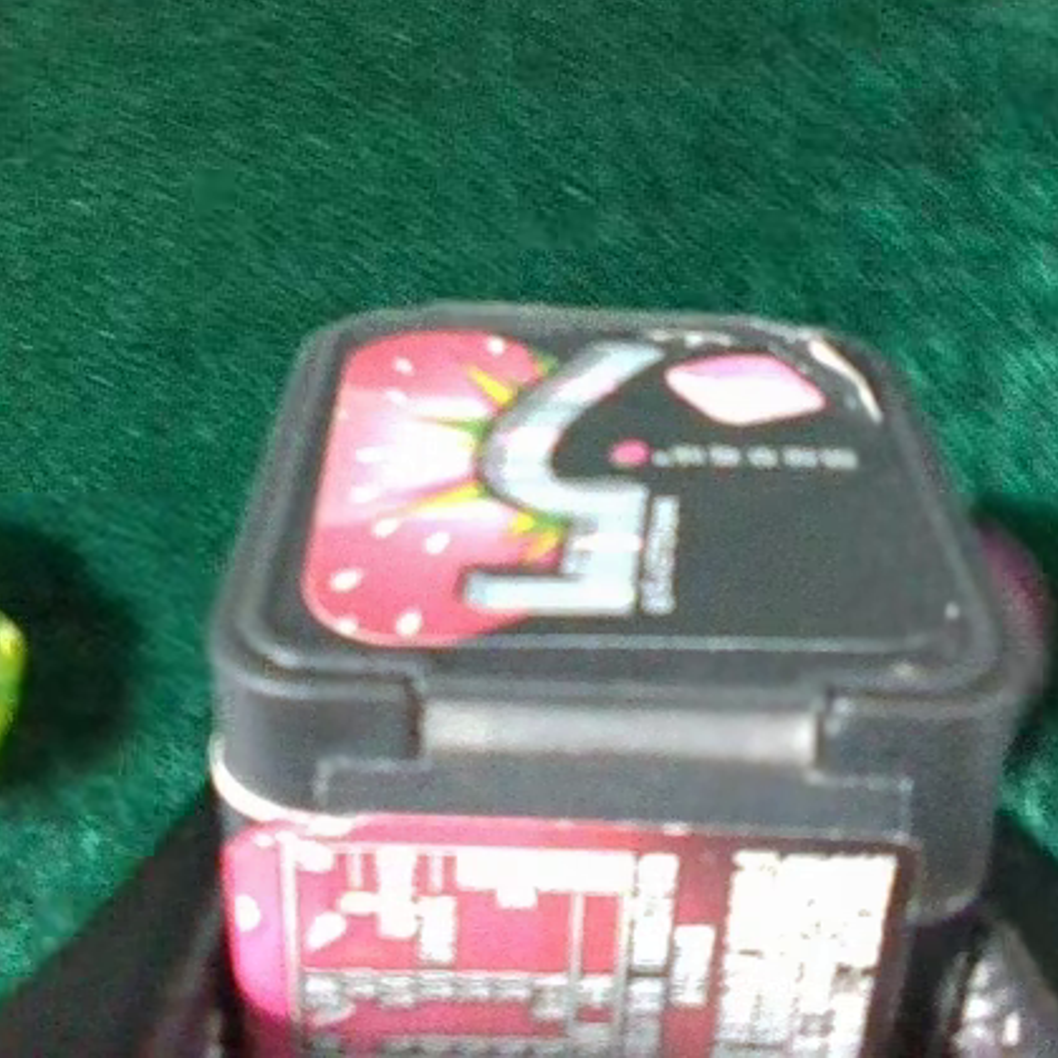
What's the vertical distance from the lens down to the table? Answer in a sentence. It's 30.9 centimeters up.
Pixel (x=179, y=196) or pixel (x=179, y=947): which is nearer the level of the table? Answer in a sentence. Pixel (x=179, y=196) is lower.
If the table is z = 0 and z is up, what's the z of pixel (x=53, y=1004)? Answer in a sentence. It's 24.2 centimeters up.
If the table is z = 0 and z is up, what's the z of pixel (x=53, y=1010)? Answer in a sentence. It's 24.2 centimeters up.
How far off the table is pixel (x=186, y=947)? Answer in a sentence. Its height is 23.6 centimeters.
